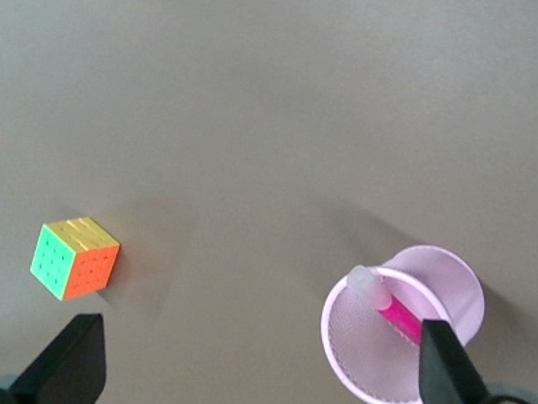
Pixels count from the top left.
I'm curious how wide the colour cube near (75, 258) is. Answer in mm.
82 mm
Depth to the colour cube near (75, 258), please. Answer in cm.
54.5 cm
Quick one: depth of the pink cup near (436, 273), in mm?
369 mm
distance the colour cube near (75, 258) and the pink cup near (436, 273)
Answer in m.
0.368 m
